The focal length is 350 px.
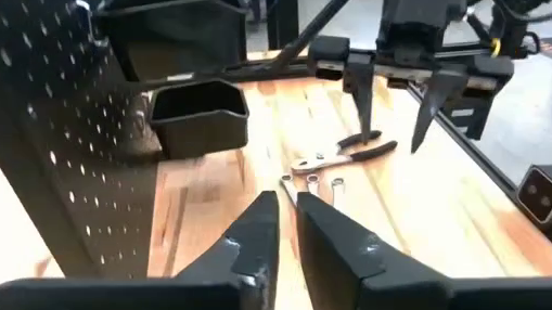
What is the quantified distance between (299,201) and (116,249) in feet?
0.652

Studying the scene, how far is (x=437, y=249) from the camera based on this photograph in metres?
0.333

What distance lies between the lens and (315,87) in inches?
25.24

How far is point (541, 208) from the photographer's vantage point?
34.0 cm

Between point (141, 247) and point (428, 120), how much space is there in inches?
11.41

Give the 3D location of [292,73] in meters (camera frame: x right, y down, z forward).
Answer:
(0.030, -0.155, 0.667)

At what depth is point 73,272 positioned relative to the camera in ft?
0.665

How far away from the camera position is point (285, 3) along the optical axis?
42.27 inches

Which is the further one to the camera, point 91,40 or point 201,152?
point 201,152

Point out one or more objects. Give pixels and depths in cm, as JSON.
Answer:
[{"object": "pliers", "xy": [373, 153], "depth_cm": 45.2}]

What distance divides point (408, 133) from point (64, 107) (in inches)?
16.95

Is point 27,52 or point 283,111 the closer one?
point 27,52

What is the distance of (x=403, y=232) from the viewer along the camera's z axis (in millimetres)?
353

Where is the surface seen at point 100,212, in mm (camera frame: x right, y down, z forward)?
(-117, 39, 228)

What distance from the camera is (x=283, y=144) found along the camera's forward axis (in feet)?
1.609

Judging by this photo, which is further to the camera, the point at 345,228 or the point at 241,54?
the point at 241,54

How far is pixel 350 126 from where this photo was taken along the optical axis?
1.715 feet
